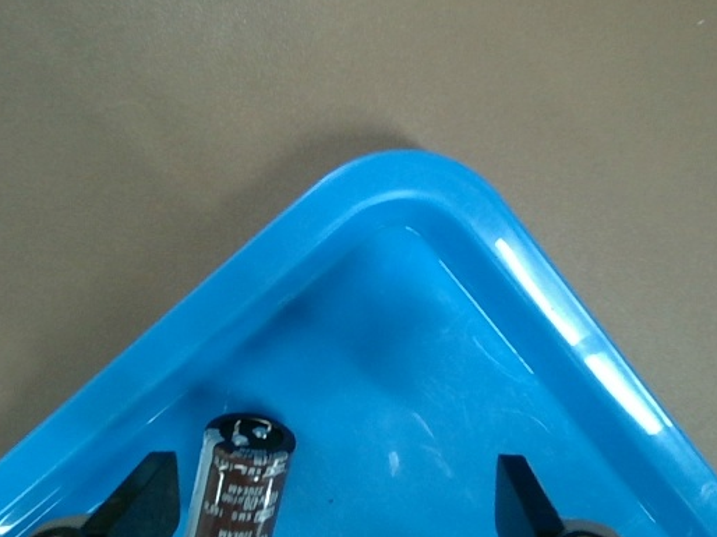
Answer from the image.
What's the distance from my viewpoint to point [433, 94]? Roughly is fine.

7 inches

Estimate the camera's range to the blue tray at [381, 183]. Roughly is fine.

6 inches

Please tell me the depth of point [129, 296] as seen from the camera. Roughly is fine.

7 inches

Range to the dark brown capacitor? Roughly is fine.

7 inches

